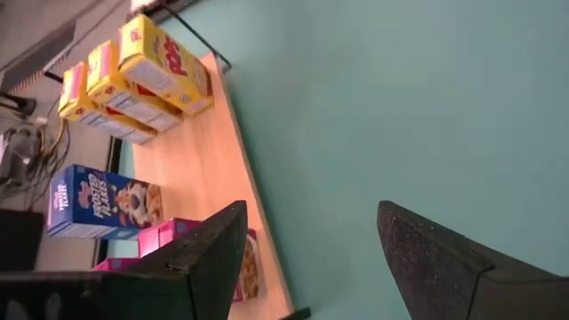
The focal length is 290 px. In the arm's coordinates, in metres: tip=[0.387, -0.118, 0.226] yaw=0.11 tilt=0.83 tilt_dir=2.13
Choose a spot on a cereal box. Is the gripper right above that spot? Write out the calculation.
Cereal box: at (105, 204)
Where the gripper would land: (391, 253)
Error right in the image ≈ -0.295 m
Error up in the image ≈ 0.056 m
Image right, in the arm's axes = (cos(yaw), sin(yaw)) = (cos(0.11), sin(0.11)) = (0.994, 0.110)
Image up, in the arm's axes = (-sin(yaw), cos(yaw)) = (-0.110, 0.994)
Move = error right × image right + error up × image up = -0.295 × (0.994, 0.110) + 0.056 × (-0.110, 0.994) = (-0.299, 0.023) m
New position = tip + move = (0.387, -0.118) + (-0.299, 0.023) = (0.088, -0.095) m
Distance to move = √((-0.299)² + 0.023²) = 0.300 m
Lined up (within 0.02 m)? 0.300 ≥ 0.02, so no
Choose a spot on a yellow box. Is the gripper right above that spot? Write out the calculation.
Yellow box: at (158, 65)
Where the gripper would land: (391, 253)
Error right in the image ≈ -0.217 m
Error up in the image ≈ 0.211 m
Image right, in the arm's axes = (cos(yaw), sin(yaw)) = (cos(0.11), sin(0.11)) = (0.994, 0.110)
Image up, in the arm's axes = (-sin(yaw), cos(yaw)) = (-0.110, 0.994)
Move = error right × image right + error up × image up = -0.217 × (0.994, 0.110) + 0.211 × (-0.110, 0.994) = (-0.239, 0.186) m
New position = tip + move = (0.387, -0.118) + (-0.239, 0.186) = (0.148, 0.068) m
Distance to move = √((-0.239)² + 0.186²) = 0.303 m
Lined up (within 0.02 m)? 0.303 ≥ 0.02, so no
